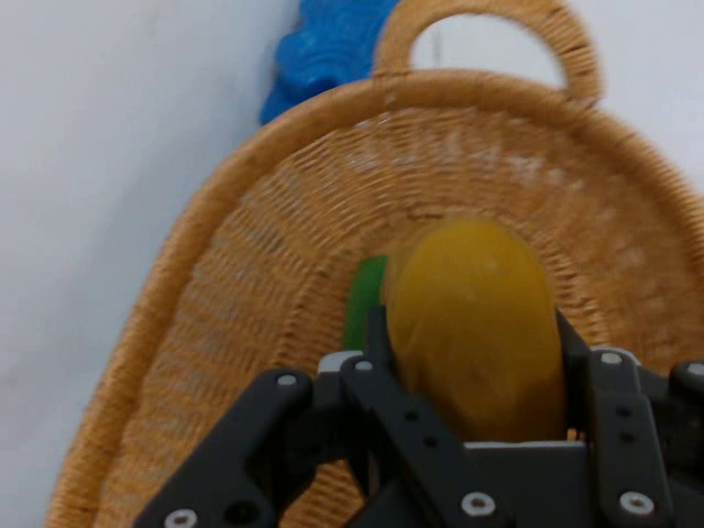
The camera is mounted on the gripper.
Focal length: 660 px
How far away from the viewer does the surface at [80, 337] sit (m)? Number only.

0.401

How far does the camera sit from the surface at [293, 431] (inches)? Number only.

5.5

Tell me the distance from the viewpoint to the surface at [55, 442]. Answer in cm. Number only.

37.7

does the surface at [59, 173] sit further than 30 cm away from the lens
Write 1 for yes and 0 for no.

1

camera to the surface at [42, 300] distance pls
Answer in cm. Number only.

41.8

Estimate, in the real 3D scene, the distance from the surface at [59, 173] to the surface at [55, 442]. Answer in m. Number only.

0.182

